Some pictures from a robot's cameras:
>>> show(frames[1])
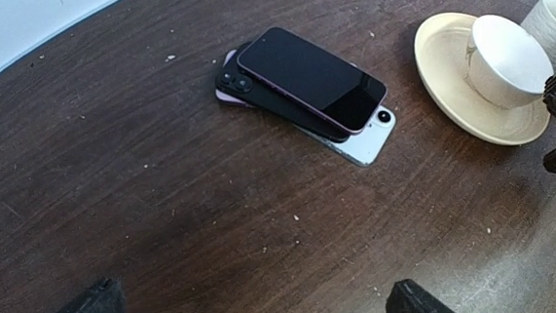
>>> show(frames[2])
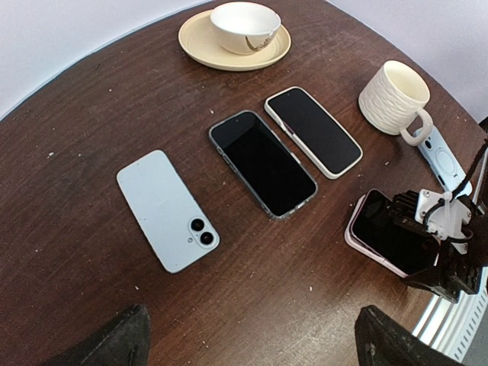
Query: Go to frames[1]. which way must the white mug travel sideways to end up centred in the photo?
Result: left
